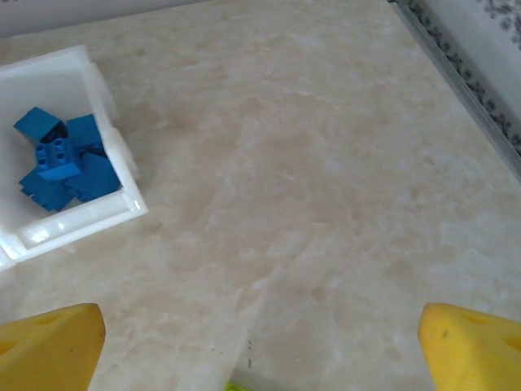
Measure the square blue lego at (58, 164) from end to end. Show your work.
Actual size ≈ 3.7 cm
Opposite edges: (51, 141), (63, 179)
Size in pixels = √((63 − 51)² + (179 − 141)²) = 40 px
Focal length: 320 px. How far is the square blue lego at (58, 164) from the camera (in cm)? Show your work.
Depth = focal length × actual size / size in pixels = 320 × 3.7 / 40 = 29.6 cm
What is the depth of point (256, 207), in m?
0.331
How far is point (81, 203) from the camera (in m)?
0.329
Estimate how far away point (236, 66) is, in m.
0.419
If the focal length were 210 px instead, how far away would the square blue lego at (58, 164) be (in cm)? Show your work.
Depth = focal length × actual size / size in pixels = 210 × 3.7 / 40 = 19.4 cm
